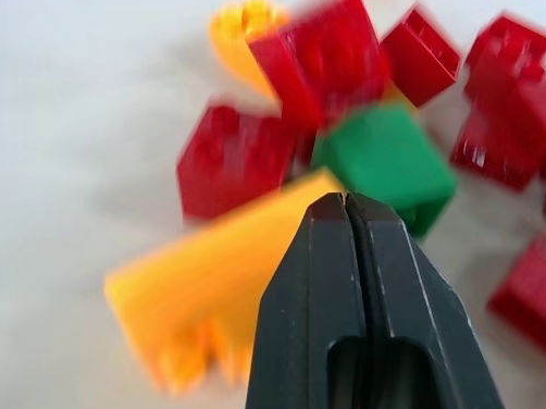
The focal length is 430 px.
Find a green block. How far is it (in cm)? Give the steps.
Location: (381, 155)
Edge pixels: (341, 125), (449, 198)
Span in the image = √((449 − 341)² + (198 − 125)²) = 130 px
Real span ≈ 4.2 cm
Depth = focal length × real span / span in the image = 430 × 4.2 / 130 = 13.9 cm
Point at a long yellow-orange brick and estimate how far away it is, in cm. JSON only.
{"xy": [182, 285], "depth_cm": 10.6}
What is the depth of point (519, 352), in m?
0.13
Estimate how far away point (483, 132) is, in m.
0.17
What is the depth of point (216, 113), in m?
0.14
